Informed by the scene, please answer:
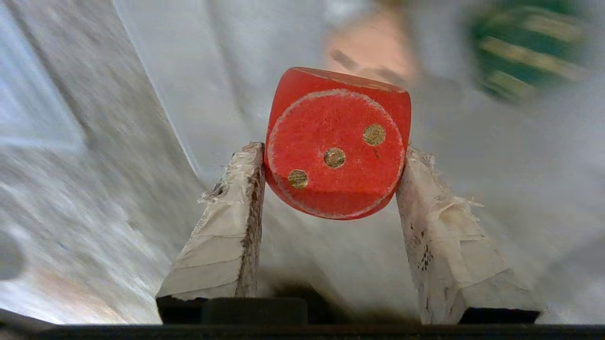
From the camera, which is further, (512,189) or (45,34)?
(45,34)

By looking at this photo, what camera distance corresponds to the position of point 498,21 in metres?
0.17

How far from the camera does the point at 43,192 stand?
0.51 metres

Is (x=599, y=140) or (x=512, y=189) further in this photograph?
(x=512, y=189)

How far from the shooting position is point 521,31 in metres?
0.16

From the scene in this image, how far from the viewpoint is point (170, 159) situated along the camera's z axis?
369 millimetres

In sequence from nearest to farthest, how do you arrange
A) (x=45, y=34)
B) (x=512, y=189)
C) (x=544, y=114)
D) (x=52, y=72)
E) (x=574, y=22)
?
(x=574, y=22) → (x=544, y=114) → (x=512, y=189) → (x=45, y=34) → (x=52, y=72)

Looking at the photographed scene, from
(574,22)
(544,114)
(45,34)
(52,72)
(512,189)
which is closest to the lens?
(574,22)

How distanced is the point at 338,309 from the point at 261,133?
1.072 ft

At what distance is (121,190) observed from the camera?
0.44 meters

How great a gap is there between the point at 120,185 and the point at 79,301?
62.0 centimetres

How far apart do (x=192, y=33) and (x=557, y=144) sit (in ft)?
1.03

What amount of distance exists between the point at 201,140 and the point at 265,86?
0.354 ft

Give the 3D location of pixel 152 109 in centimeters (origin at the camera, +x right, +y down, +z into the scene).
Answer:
(-16.2, -6.8, 32.7)

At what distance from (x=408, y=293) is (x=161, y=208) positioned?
0.37 metres

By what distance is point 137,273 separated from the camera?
1.984 feet

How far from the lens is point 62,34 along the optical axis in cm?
29.7

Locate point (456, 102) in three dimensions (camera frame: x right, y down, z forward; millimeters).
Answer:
(121, -54, 235)

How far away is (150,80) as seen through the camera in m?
0.30

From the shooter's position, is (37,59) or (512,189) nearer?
(512,189)

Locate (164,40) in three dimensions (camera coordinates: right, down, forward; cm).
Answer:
(-12.5, -11.9, 27.3)

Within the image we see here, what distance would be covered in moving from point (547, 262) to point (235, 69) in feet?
1.20

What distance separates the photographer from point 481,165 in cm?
26.4
